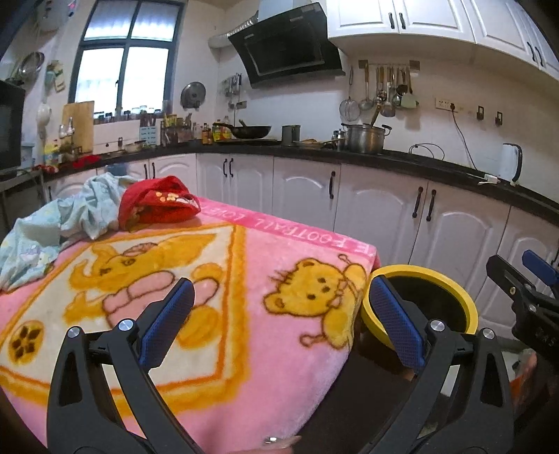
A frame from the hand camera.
How far away from the viewer does the spot at pixel (430, 267) sit? (Unit: mm) Reply in plain English.
Answer:
From where the picture was taken, the spot at pixel (430, 267) is about 737mm away.
At what distance from the camera does the spot at pixel (317, 147) appear? (Unit: mm) Reply in plain English.
Answer:
The distance from the camera to the spot at pixel (317, 147) is 1063mm.
What is the depth value of the spot at pixel (272, 224)? (Unit: mm) Reply in plain English.
Answer:
From where the picture was taken, the spot at pixel (272, 224) is about 552mm away.
